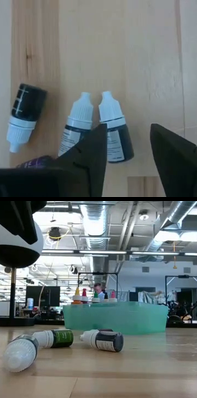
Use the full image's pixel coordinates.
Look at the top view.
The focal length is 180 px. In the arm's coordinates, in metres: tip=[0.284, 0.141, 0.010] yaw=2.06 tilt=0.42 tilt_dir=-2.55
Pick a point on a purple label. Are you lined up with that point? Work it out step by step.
Purple label: at (34, 162)
Going straight down, the gripper lands at: (128, 127)
Offset right in the picture ≈ -0.068 m
Offset up in the picture ≈ -0.025 m
Picture right, in the arm's axes = (cos(yaw), sin(yaw)) = (cos(2.06), sin(2.06)) = (-0.470, 0.883)
Picture up, in the arm's axes = (-sin(yaw), cos(yaw)) = (-0.883, -0.470)
Move = offset right · picture right + offset up · picture up = -0.068 · (-0.470, 0.883) + (-0.025) · (-0.883, -0.470) = (0.054, -0.048) m
Goal = tip + move = (0.284, 0.141) + (0.054, -0.048) = (0.338, 0.093) m
Length of the move = √(0.054² + (-0.048)²) = 0.072 m
Lined up (within 0.02 m)? 0.072 ≥ 0.02, so no
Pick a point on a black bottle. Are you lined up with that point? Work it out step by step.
Black bottle: at (24, 116)
Going straight down, the gripper lands at: (128, 127)
Offset right in the picture ≈ -0.070 m
Offset up in the picture ≈ 0.008 m
Picture right, in the arm's axes = (cos(yaw), sin(yaw)) = (cos(2.06), sin(2.06)) = (-0.470, 0.883)
Picture up, in the arm's axes = (-sin(yaw), cos(yaw)) = (-0.883, -0.470)
Move = offset right · picture right + offset up · picture up = -0.070 · (-0.470, 0.883) + 0.008 · (-0.883, -0.470) = (0.026, -0.066) m
Goal = tip + move = (0.284, 0.141) + (0.026, -0.066) = (0.310, 0.075) m
Length of the move = √(0.026² + (-0.066)²) = 0.071 m
Lined up (within 0.02 m)? 0.071 ≥ 0.02, so no
